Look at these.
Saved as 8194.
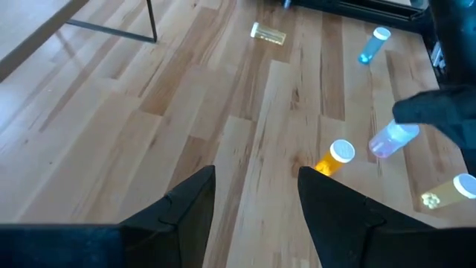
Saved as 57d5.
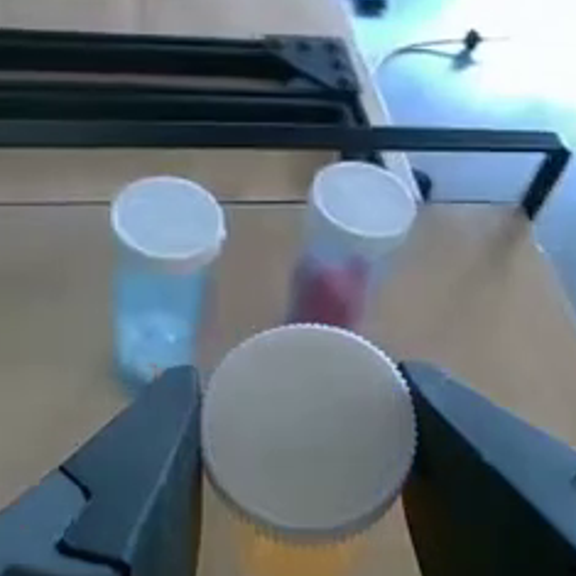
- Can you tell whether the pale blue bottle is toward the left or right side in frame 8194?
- Right.
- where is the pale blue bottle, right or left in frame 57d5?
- Left.
